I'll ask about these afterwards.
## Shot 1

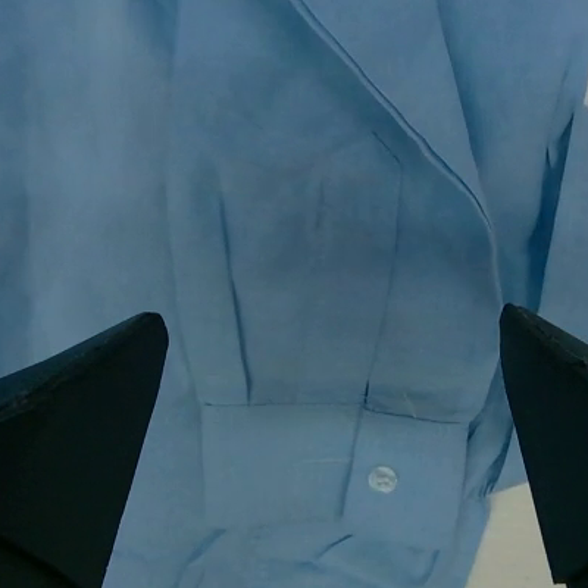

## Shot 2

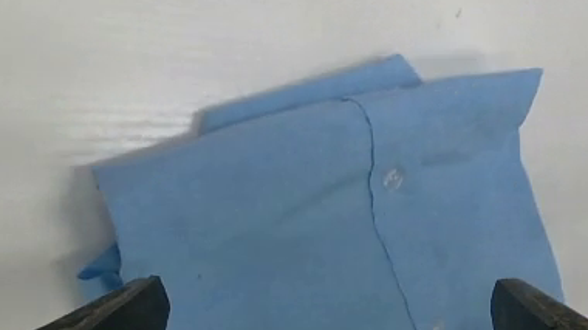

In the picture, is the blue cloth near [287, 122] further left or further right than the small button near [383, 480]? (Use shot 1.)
Left

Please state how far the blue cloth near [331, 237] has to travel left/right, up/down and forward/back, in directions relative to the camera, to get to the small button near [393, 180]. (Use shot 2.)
Right: 3.2 centimetres; up: 3.0 centimetres; forward: 1.9 centimetres

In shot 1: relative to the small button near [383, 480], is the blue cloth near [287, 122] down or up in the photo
Up

